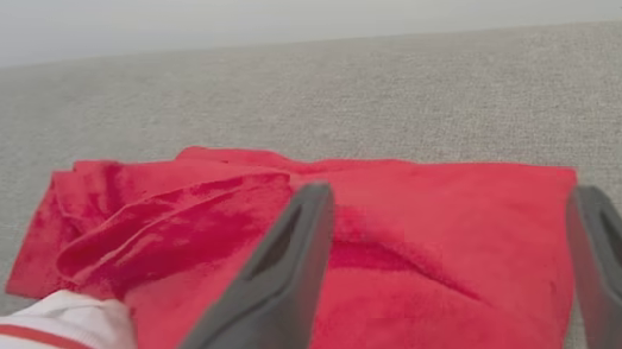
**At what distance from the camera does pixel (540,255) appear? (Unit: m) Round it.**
~0.20m

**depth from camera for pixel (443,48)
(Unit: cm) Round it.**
~38cm

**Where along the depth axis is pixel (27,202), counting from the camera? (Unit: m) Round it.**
~0.37m

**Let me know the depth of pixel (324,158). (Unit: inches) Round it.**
~12in

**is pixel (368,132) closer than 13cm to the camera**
no

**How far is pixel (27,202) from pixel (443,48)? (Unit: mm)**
~257mm

